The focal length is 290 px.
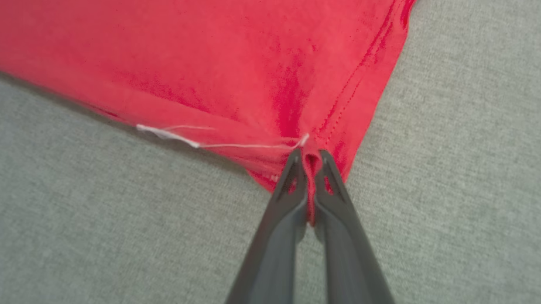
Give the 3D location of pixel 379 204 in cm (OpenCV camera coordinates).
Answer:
(4.9, 2.4, 12.9)

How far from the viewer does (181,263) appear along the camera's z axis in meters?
0.134

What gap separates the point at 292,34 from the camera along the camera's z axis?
0.155 metres

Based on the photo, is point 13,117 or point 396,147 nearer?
point 396,147

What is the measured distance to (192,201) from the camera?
0.460 ft

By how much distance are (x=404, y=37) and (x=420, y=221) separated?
97 millimetres

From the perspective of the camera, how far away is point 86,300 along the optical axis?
138 mm

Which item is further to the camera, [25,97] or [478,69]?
[25,97]

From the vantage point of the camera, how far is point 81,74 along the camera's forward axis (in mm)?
161

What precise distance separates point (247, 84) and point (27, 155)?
0.393 ft

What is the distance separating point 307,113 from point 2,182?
0.525 ft

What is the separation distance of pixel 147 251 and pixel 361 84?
0.127 meters

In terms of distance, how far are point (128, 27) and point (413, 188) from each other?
0.581 ft

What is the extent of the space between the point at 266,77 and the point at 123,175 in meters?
0.085

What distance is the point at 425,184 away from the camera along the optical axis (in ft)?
0.423

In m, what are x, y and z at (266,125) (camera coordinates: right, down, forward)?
(-0.002, -0.013, 0.137)

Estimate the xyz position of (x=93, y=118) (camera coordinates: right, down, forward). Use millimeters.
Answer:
(-92, -18, 158)

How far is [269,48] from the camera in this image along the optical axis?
0.506 feet

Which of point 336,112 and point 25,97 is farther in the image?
point 25,97

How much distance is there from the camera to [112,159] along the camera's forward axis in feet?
0.495

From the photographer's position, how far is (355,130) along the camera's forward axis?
13.1 centimetres
